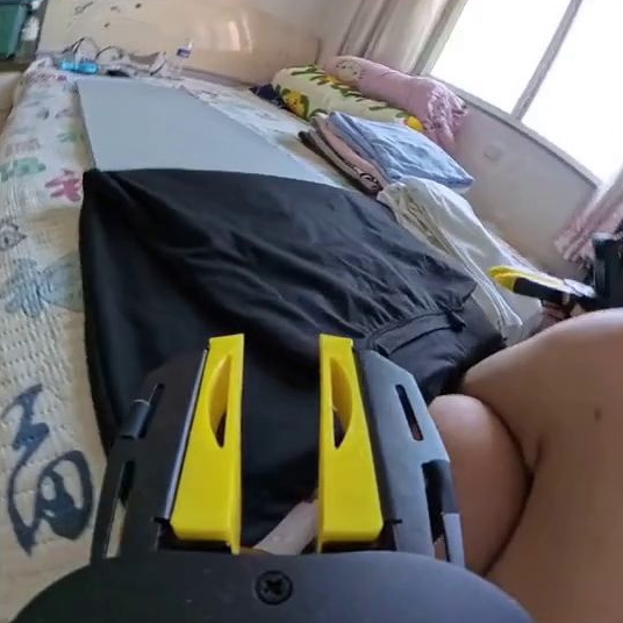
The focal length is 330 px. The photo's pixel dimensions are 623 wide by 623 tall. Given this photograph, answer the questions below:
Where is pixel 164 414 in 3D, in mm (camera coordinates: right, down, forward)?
(-40, 28, 80)

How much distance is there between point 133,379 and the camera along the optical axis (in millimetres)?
185

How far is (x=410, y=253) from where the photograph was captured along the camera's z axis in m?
0.496

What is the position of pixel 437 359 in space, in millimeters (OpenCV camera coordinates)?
(137, 50, 337)

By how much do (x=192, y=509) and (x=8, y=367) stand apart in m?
0.210

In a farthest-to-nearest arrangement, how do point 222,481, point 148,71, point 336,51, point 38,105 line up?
1. point 336,51
2. point 148,71
3. point 38,105
4. point 222,481

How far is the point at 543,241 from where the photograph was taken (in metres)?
1.692

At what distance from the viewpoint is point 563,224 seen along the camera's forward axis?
5.247ft

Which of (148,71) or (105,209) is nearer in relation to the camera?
(105,209)

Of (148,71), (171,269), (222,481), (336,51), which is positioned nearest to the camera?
(222,481)

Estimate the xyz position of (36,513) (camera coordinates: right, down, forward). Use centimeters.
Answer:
(-14.6, 10.7, 11.2)

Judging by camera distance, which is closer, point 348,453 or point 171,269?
point 348,453

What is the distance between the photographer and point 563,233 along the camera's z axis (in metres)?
1.555

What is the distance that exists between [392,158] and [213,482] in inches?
39.66

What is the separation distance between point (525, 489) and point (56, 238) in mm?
513

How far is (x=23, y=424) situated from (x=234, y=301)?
0.588ft

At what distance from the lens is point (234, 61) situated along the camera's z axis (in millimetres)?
2135

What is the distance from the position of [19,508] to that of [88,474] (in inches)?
1.91

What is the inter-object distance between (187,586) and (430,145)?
49.24 inches

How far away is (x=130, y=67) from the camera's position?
1.344 m

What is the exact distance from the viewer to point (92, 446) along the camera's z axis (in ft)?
0.499

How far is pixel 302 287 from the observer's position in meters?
0.311

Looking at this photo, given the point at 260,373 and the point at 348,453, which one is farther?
the point at 260,373
